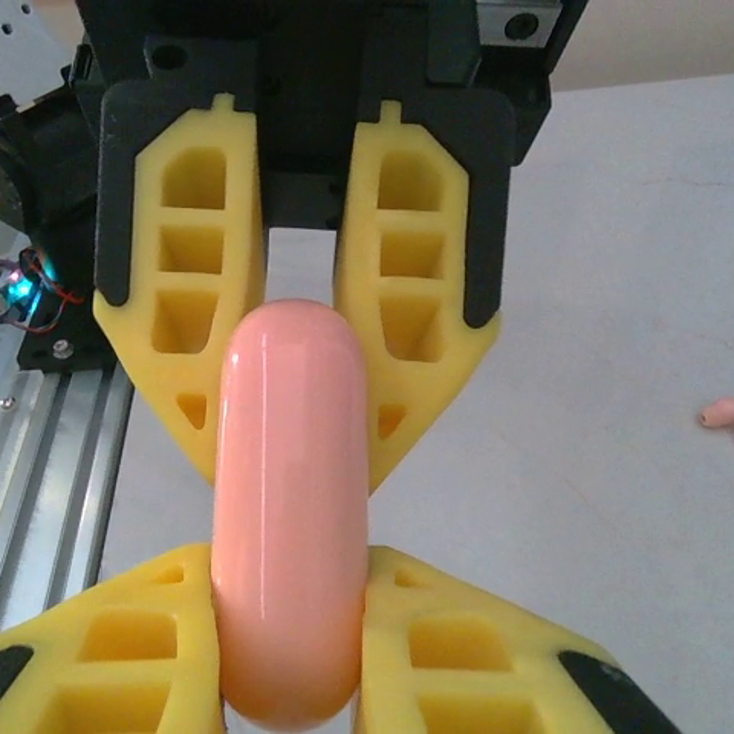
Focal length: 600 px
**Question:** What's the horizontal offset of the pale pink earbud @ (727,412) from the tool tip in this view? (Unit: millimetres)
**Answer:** right: 235 millimetres

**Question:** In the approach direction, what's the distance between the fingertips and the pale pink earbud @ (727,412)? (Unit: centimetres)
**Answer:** ~20.9 centimetres

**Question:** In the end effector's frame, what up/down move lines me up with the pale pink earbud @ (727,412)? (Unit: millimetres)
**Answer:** down: 93 millimetres

